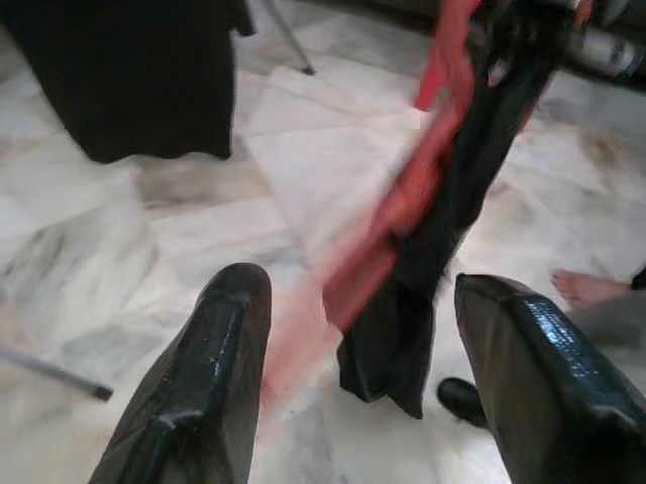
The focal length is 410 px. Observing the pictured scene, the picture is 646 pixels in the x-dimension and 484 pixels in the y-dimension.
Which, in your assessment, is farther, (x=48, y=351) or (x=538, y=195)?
(x=538, y=195)

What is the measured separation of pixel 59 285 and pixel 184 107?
491mm

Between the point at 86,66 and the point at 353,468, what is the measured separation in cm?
94.3

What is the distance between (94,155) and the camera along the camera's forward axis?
1.037 metres

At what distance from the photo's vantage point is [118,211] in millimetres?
1009

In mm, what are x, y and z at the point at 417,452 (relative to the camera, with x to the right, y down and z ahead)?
(167, 389, 752)

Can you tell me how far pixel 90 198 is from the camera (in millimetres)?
1028

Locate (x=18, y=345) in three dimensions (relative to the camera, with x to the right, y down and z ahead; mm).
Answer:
(-641, 213, 841)

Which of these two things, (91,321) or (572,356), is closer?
(572,356)

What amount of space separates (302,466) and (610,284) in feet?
2.642

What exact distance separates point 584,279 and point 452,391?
0.447m

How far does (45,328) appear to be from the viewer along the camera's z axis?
85.8 centimetres

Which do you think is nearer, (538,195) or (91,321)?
(91,321)

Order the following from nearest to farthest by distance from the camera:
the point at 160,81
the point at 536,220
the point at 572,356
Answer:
the point at 572,356 < the point at 160,81 < the point at 536,220

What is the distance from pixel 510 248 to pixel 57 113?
110.6 cm

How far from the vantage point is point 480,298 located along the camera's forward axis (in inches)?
3.49

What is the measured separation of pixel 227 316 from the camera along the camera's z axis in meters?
0.070

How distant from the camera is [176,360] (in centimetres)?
6.3

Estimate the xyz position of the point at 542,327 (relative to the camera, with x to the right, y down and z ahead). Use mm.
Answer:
(37, 14, 69)

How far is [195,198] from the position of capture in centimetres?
103.8

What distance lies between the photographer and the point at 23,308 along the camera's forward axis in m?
0.879

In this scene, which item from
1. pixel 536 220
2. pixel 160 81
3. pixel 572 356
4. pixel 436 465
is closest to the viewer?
pixel 572 356

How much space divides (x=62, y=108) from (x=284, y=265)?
1.977ft
